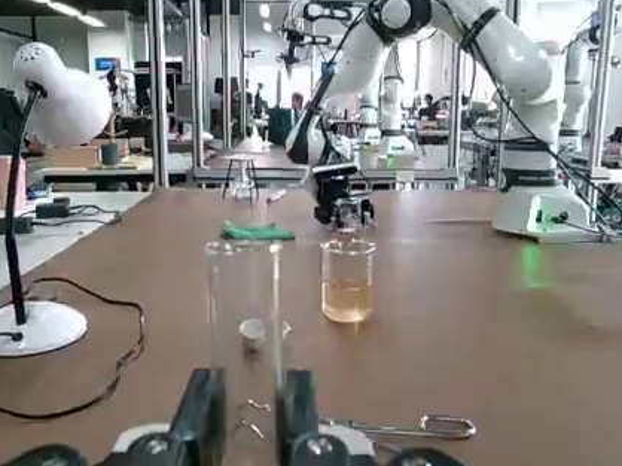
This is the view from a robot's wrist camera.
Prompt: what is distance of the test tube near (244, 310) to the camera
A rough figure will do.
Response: 141 millimetres

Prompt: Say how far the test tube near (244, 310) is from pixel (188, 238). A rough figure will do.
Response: 1133 millimetres

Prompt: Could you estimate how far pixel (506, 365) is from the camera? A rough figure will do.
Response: 657 millimetres

